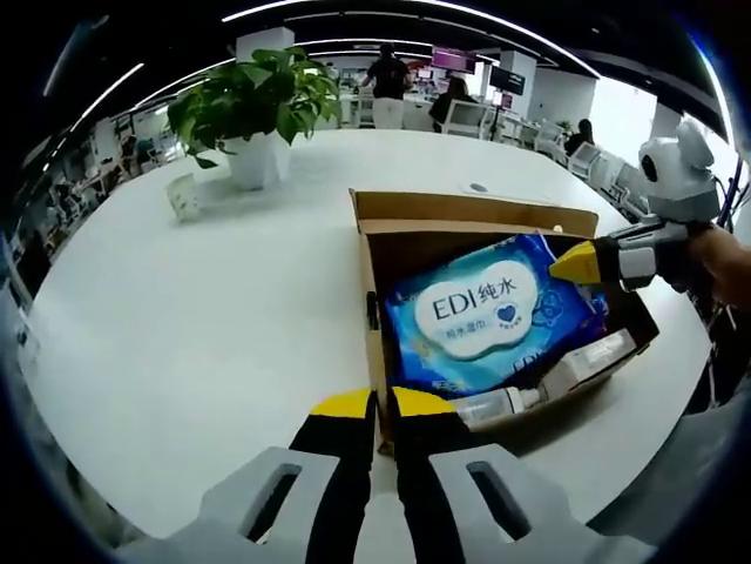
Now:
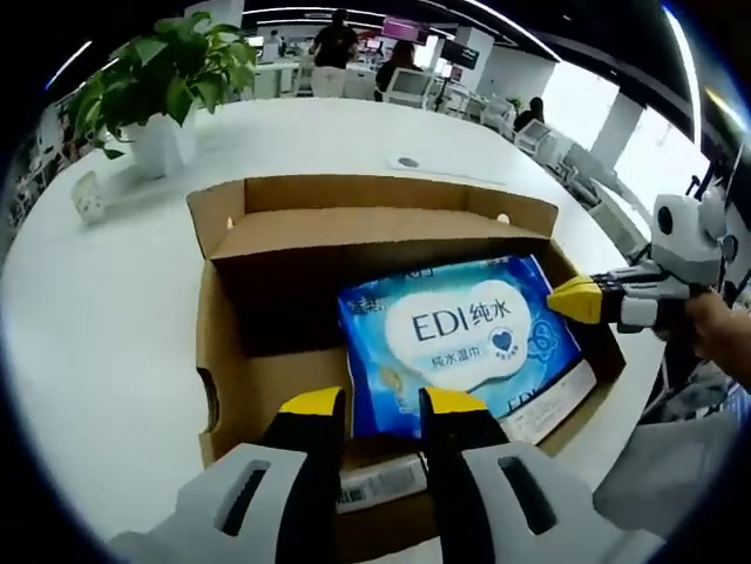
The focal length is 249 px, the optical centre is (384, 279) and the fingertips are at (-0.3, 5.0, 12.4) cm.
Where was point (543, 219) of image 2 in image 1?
[588, 225]
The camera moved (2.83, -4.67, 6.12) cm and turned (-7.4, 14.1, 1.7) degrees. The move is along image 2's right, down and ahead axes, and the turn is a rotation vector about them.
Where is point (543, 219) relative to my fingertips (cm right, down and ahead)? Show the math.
Same point in image 1: (588, 225)
Lens distortion: too large to triangulate
Depth by eye: about 22.3 cm
Right of the camera: about 17.3 cm
Down from the camera: about -6.5 cm
Offset = (right, down, depth) - fingertips = (17.3, -6.5, 22.3) - (-0.3, 5.0, 12.4) = (17.6, -11.5, 9.9) cm
Between the fingers? no
